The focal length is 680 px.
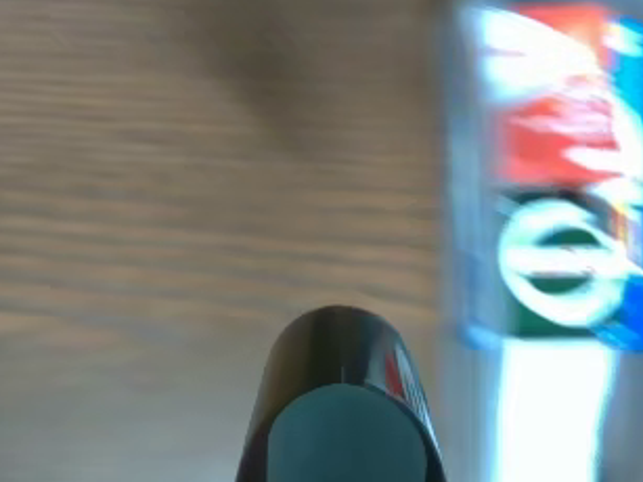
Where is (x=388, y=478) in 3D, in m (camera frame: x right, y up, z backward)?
(0.009, -0.032, -0.088)

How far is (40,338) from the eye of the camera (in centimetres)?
33.3

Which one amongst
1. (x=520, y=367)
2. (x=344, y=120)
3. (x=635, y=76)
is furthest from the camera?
(x=344, y=120)

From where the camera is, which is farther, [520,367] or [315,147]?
[315,147]

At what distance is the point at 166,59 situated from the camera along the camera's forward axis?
1.180ft

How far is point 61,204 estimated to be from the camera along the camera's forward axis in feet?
1.124

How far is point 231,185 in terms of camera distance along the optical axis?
35.7 cm

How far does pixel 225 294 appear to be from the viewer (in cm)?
34.9

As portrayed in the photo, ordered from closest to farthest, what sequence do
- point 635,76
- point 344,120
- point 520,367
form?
point 520,367 < point 635,76 < point 344,120

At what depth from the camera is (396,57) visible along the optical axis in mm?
379

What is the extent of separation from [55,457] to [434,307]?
20.8cm

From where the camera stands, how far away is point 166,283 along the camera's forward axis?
34.6 cm

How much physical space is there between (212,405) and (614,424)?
22.3 cm

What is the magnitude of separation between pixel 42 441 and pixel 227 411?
0.298 feet

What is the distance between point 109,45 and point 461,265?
0.694ft

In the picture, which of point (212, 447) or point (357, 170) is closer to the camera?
point (212, 447)

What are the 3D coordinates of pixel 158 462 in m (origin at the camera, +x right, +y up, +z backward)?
(-0.082, -0.111, -0.334)

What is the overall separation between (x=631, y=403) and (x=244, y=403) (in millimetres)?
217

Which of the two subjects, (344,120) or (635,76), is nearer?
(635,76)

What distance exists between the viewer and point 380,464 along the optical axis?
0.090 m

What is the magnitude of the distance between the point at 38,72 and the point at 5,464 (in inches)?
7.69

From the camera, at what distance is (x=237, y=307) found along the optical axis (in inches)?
13.76

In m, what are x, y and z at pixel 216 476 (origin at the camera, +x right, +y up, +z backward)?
(-0.053, -0.120, -0.338)
